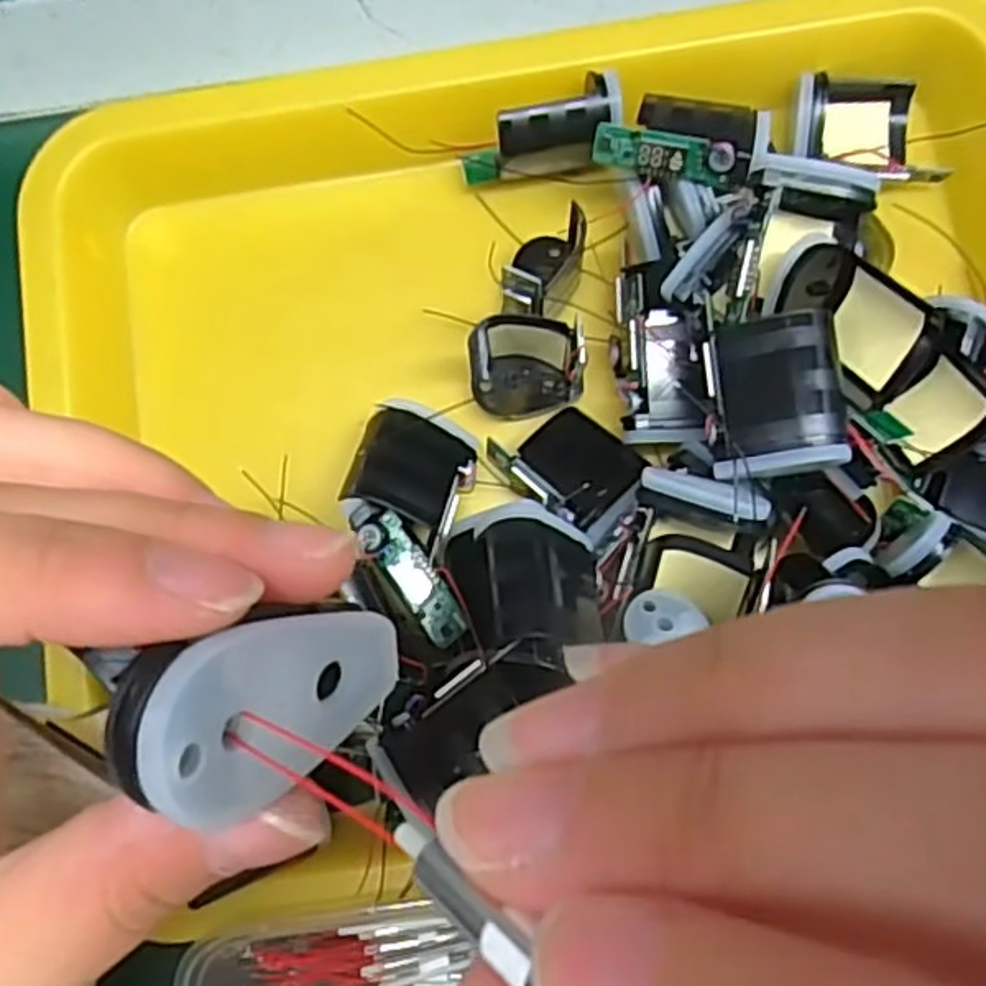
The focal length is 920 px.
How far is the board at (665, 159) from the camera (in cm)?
28.6
